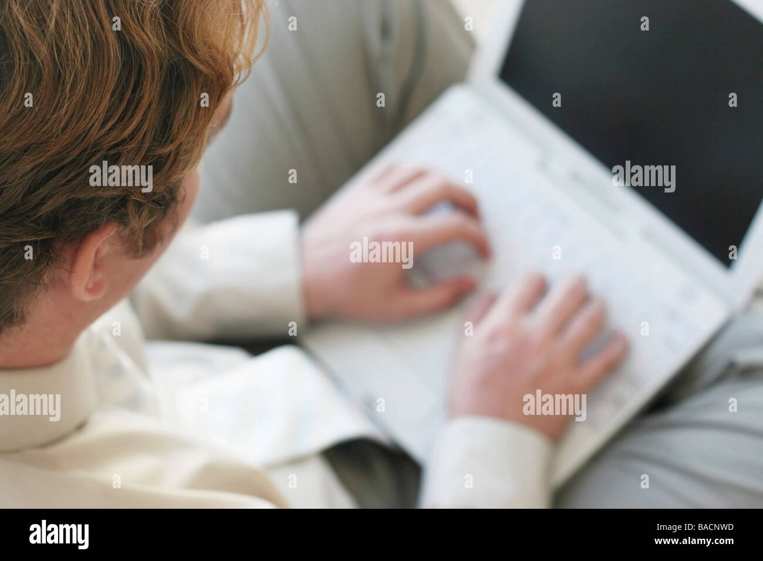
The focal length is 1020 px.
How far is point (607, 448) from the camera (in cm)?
77.2
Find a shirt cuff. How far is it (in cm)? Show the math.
Position in the image: (488, 466)
Edge pixels: (429, 467), (549, 463)
Apparent size = sqrt((549 - 429)**2 + (467 - 463)**2) = 120 px
True size ~ 8.9 cm
Distance = focal length * true size / apparent size = 1020 * 8.9 / 120 = 75.7 cm
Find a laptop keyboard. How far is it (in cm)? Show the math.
Position in the image: (519, 250)
Edge pixels: (381, 155), (684, 360)
Apparent size = sqrt((684 - 381)**2 + (360 - 155)**2) = 366 px
True size ~ 28.9 cm
Distance = focal length * true size / apparent size = 1020 * 28.9 / 366 = 80.5 cm
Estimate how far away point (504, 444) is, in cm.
75.7
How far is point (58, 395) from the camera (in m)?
0.626
